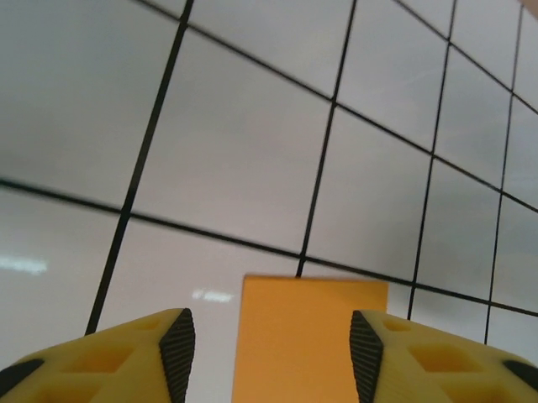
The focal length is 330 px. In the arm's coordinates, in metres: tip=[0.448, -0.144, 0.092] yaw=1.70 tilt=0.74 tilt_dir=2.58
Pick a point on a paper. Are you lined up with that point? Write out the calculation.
Paper: pixel (311, 336)
Going straight down, the gripper lands at: (189, 285)
Offset right in the image ≈ 0.073 m
Offset up in the image ≈ -0.035 m
Image right, in the arm's axes = (cos(yaw), sin(yaw)) = (cos(1.70), sin(1.70)) = (-0.129, 0.992)
Image up, in the arm's axes = (-sin(yaw), cos(yaw)) = (-0.992, -0.129)
Move = offset right · image right + offset up · image up = 0.073 · (-0.129, 0.992) + (-0.035) · (-0.992, -0.129) = (0.025, 0.077) m
Target = tip + move = (0.448, -0.144) + (0.025, 0.077) = (0.473, -0.067) m
Length of the move = √(0.025² + 0.077²) = 0.081 m
Lined up (within 0.02 m)? 0.081 ≥ 0.02, so no
